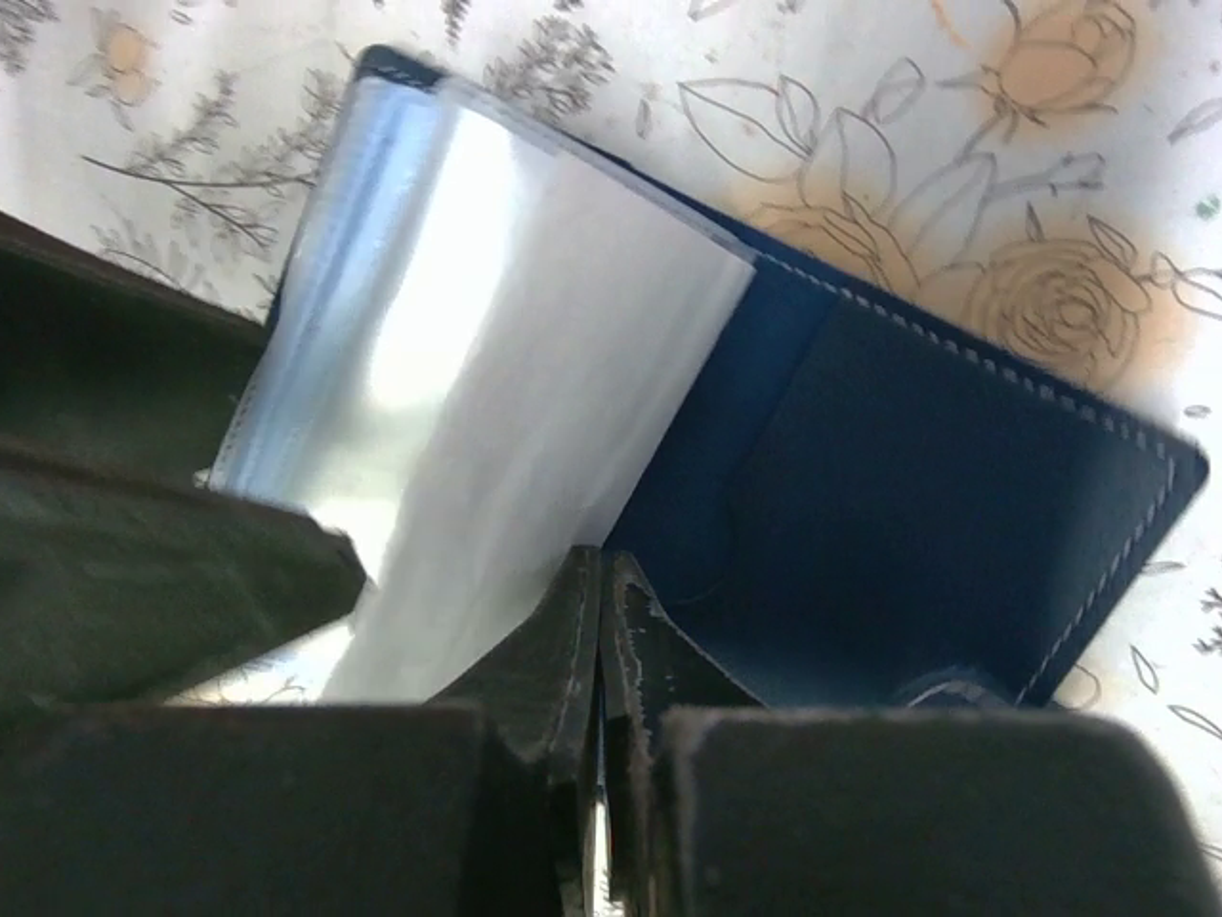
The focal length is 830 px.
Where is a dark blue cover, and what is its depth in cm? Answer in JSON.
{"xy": [905, 507], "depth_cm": 13.8}
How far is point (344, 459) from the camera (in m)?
0.14
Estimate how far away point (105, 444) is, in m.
0.13
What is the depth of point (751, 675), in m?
0.15
